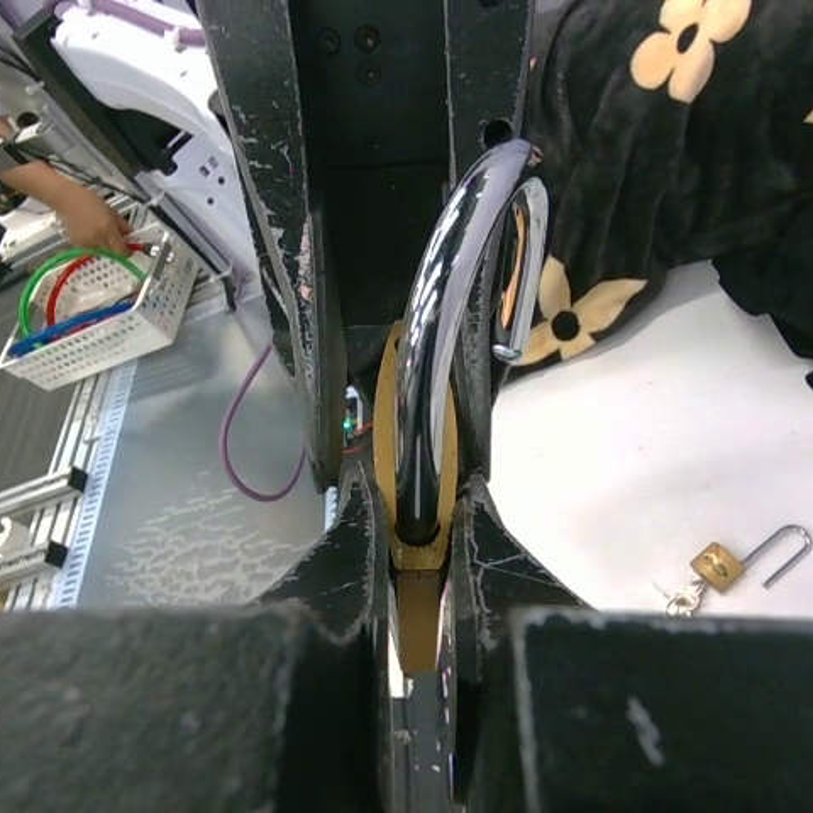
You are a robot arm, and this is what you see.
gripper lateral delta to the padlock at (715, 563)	21 cm right
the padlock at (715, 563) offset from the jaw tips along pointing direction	14 cm
